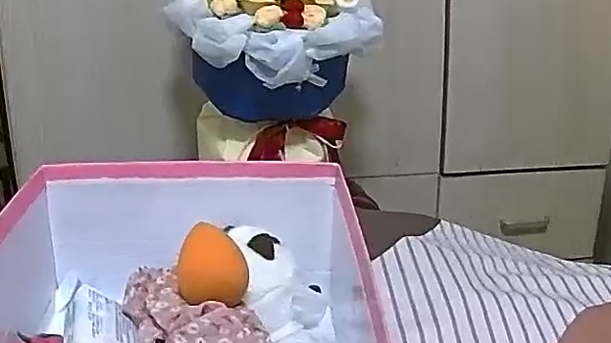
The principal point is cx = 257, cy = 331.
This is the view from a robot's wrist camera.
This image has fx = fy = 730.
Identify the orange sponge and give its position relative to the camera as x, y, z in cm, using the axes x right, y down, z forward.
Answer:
(-2.3, -0.3, 38.9)
